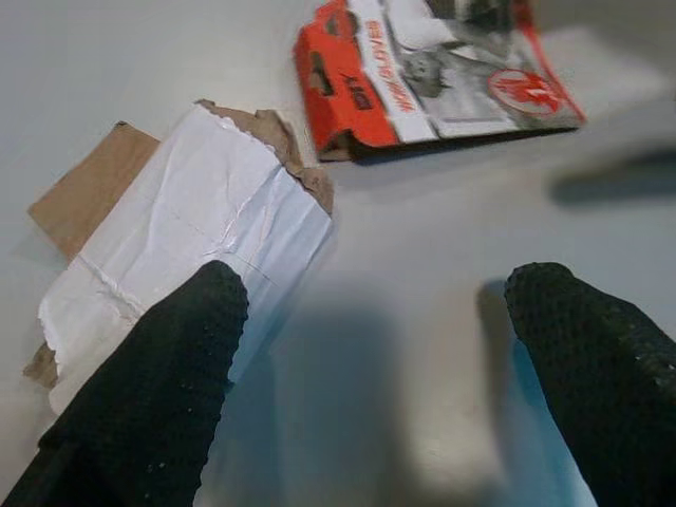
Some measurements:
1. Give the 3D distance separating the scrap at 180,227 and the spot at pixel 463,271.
Around 7.5 cm.
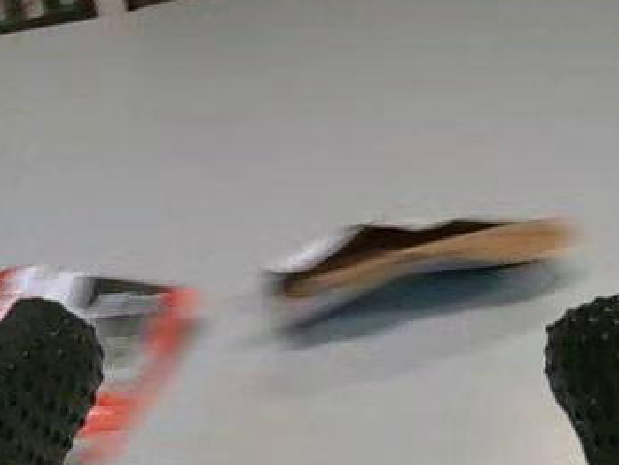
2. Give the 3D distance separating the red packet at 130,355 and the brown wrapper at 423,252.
Around 9.2 cm.
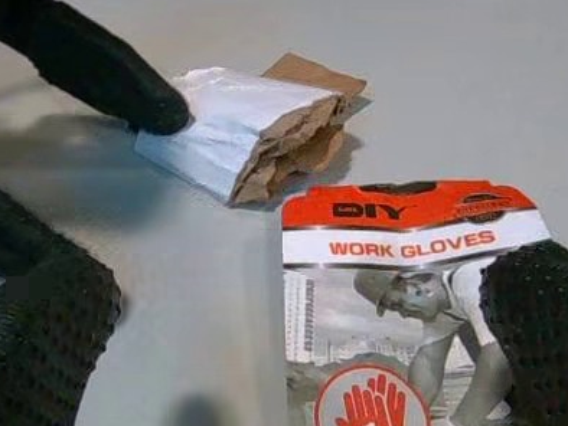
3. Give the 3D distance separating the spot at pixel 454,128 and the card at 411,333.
Around 9.1 cm.
